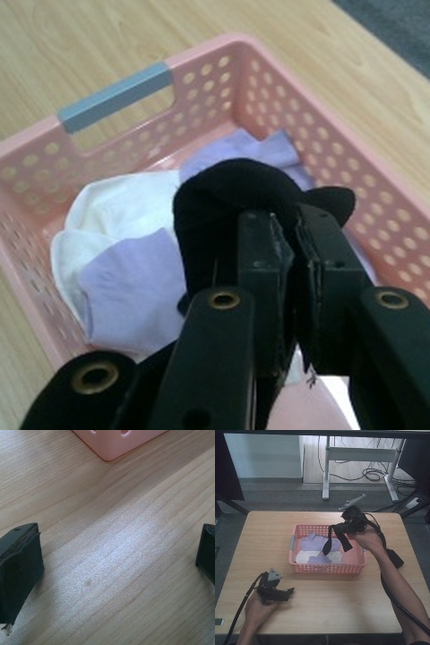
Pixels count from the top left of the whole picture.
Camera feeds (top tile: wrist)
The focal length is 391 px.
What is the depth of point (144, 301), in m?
0.256
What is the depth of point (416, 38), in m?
1.287
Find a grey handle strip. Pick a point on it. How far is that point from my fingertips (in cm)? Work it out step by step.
Where the fingertips would meet: at (279, 237), depth ≈ 11.2 cm
Grey handle strip: at (115, 97), depth ≈ 25.6 cm
Forward = object depth − fingertip depth = 25.6 − 11.2 = 14.4 cm
Right of the fingertips ≈ -9.6 cm
Down from the fingertips ≈ -8.4 cm
Distance = √(forward² + right² + down²) = √(14.4² + (-9.6)² + (-8.4)²) = 19.2 cm
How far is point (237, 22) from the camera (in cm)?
40.4
